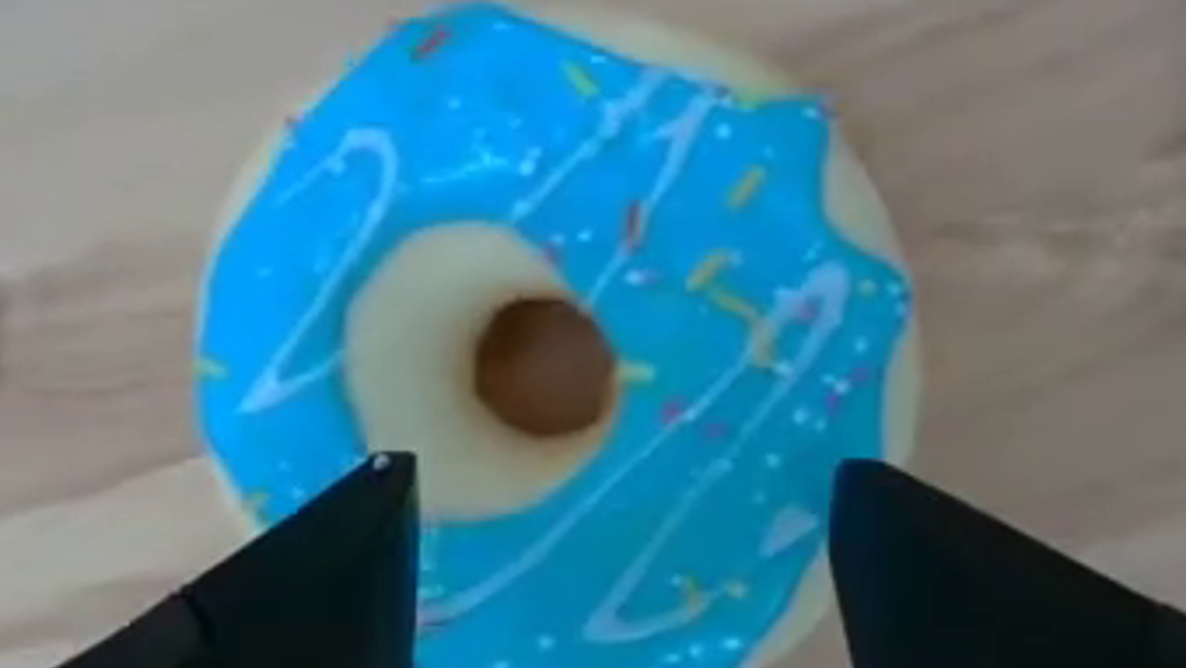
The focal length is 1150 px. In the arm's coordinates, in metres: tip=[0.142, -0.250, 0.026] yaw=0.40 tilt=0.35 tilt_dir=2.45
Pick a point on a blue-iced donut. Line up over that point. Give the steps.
Blue-iced donut: pixel (558, 358)
Where the gripper would land: (646, 476)
Error right in the picture ~ -0.011 m
Error up in the picture ~ 0.012 m
Picture right, in the arm's axes = (cos(yaw), sin(yaw)) = (cos(0.40), sin(0.40)) = (0.921, 0.389)
Picture up, in the arm's axes = (-sin(yaw), cos(yaw)) = (-0.389, 0.921)
Move = error right * picture right + error up * picture up = -0.011 * (0.921, 0.389) + 0.012 * (-0.389, 0.921) = (-0.015, 0.007) m
Goal = tip + move = (0.142, -0.250) + (-0.015, 0.007) = (0.127, -0.243) m
Length of the move = sqrt((-0.015)**2 + 0.007**2) = 0.017 m
Lined up before moving (within 0.02 m)? 0.017 < 0.02, so yes
